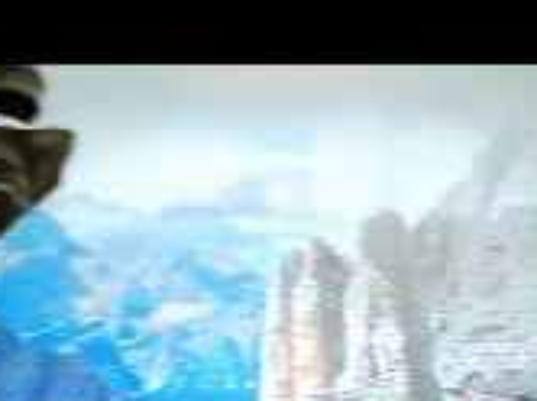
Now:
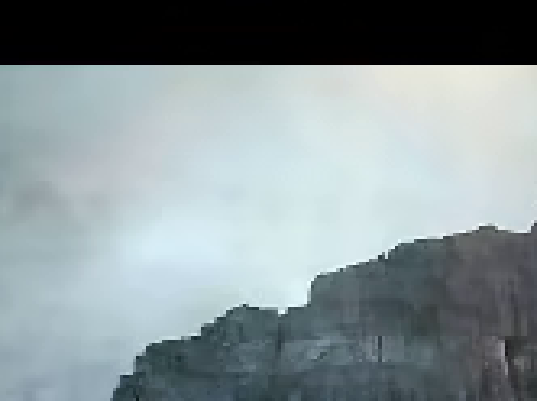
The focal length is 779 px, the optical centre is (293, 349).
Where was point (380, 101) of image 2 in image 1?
[395, 287]
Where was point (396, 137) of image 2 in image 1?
[411, 320]
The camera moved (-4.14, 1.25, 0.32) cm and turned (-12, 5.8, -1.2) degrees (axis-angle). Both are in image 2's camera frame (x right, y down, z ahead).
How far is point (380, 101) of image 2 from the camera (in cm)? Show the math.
Match in image 1: (395, 287)
Lens distortion: small
Without the rotation = (395, 287) rotated by (12, -5.8, 1.2) degrees = (321, 120)
Parallax in x = 321 − 380 = -59 px
Pixels from centre = 321 − 293 = 28 px
Depth = (focal length × move right − pixels from centre × move ahead) ÷ parallax = (779 × (-4.14) − 28 × 0.32) ÷ (-59) = (-3225.06 − 8.96) ÷ (-59) = -3234.02 ÷ (-59) = 54.8 cm
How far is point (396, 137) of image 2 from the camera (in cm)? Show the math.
Match in image 1: (411, 320)
Lens distortion: small
Without the rotation = (411, 320) rotated by (12, -5.8, 1.2) degrees = (336, 156)
Parallax in x = 336 − 396 = -60 px
Pixels from centre = 336 − 293 = 43 px
Depth = (focal length × move right − pixels from centre × move ahead) ÷ parallax = (779 × (-4.14) − 43 × 0.32) ÷ (-60) = (-3225.06 − 13.76) ÷ (-60) = -3238.82 ÷ (-60) = 54.0 cm
